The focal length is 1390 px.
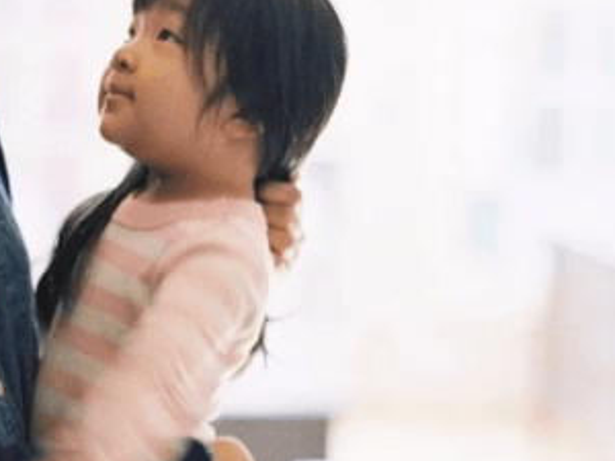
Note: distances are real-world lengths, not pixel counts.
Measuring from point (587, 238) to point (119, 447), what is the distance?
468 cm

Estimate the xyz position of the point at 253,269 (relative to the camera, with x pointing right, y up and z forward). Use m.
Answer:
(-0.04, -0.03, 1.05)

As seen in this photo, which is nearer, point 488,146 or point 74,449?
point 74,449

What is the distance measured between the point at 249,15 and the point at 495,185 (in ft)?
16.6

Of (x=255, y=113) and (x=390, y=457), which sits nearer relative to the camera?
(x=255, y=113)

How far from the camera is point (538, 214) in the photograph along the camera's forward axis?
609cm

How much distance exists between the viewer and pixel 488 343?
19.6ft

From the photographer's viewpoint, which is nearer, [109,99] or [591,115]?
[109,99]

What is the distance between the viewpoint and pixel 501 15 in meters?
5.98

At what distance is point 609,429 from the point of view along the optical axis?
194 inches

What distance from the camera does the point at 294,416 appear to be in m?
3.56

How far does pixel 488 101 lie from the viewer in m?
6.02

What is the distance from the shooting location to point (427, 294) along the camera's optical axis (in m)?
5.98

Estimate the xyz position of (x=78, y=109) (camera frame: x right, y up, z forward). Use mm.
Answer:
(-933, 494, 5685)

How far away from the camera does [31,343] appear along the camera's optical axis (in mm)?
1030

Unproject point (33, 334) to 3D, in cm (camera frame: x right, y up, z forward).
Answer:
(-20, -8, 104)

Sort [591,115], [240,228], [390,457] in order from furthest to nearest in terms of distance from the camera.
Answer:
1. [591,115]
2. [390,457]
3. [240,228]

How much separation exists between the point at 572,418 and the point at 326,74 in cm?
455

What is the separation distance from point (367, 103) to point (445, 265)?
0.78m

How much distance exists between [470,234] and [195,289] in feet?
17.1

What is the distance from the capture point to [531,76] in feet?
19.7

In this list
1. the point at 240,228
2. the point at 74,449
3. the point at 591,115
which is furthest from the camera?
the point at 591,115

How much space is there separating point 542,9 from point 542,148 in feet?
1.99
